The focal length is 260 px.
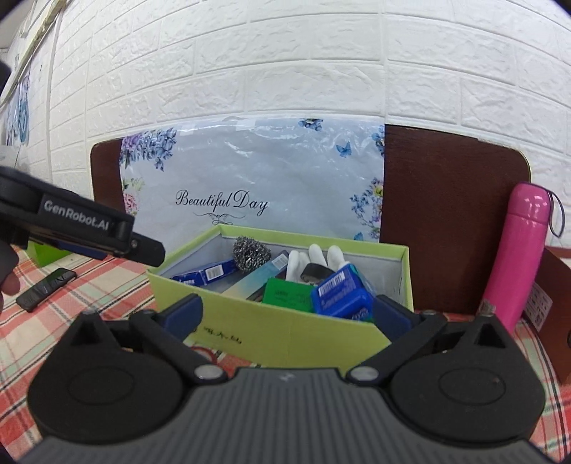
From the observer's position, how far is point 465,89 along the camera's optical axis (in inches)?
9.95

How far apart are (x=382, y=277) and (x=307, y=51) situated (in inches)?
12.95

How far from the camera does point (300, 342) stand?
0.22m

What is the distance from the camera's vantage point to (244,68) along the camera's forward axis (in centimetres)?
34.7

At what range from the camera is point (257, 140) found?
0.35 meters

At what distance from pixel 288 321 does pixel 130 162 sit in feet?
1.45

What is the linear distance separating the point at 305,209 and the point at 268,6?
0.33 m

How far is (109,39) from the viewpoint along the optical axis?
41.1 cm

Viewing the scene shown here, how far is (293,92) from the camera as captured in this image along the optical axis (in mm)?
338

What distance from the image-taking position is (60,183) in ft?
2.11

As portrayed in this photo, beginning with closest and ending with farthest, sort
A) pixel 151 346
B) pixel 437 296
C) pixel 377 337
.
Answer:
pixel 151 346 < pixel 377 337 < pixel 437 296

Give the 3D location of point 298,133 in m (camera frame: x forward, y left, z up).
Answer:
(0.331, -0.015, 0.127)

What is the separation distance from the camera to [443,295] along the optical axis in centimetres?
32.5

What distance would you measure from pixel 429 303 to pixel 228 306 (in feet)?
0.92

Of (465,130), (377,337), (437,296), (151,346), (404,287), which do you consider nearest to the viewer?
(151,346)

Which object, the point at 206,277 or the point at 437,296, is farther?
the point at 437,296

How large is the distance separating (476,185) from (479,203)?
0.93 inches

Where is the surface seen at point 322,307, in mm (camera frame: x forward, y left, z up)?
(238, -34, -70)

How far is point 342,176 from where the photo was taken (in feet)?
1.08

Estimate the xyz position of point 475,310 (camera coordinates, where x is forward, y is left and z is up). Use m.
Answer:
(0.310, -0.282, -0.119)

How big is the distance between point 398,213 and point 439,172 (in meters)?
0.08

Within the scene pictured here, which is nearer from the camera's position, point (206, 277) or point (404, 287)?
point (404, 287)

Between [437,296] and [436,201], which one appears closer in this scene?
[436,201]
